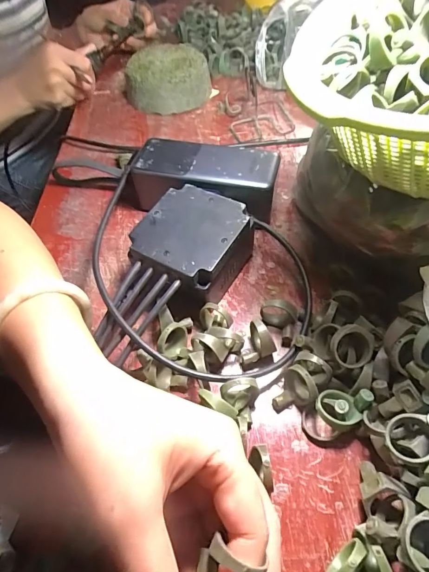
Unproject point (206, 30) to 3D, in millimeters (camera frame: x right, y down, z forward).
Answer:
(-12, -386, 551)

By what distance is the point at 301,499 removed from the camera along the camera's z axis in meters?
0.210

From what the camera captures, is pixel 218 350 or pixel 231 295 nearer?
pixel 218 350

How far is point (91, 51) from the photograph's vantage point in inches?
18.59

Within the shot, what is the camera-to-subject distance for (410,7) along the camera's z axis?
7.98 inches

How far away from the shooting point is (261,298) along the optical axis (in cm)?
29.4

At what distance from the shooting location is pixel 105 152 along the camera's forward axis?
423 millimetres

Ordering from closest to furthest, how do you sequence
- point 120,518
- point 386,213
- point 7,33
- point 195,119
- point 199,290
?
point 120,518
point 386,213
point 199,290
point 195,119
point 7,33

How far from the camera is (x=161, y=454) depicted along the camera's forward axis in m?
0.151

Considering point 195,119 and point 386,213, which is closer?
point 386,213

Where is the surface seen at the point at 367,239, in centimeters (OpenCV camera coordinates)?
(10.1, -3.1, 24.1)

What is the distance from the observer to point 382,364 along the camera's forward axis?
0.750ft

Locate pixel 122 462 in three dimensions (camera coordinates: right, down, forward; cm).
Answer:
(-3.7, 7.1, 14.7)

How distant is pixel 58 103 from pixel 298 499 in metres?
0.492

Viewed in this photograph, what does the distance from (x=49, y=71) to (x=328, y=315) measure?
0.425 meters

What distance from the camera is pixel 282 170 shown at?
394 mm

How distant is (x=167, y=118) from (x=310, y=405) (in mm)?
378

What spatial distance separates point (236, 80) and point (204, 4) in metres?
0.188

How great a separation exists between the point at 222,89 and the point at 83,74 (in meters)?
0.178

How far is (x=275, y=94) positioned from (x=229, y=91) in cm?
6.1

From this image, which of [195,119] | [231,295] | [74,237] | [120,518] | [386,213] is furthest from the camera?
[195,119]

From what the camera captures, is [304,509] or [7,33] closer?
[304,509]

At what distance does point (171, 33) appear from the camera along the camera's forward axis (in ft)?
1.892
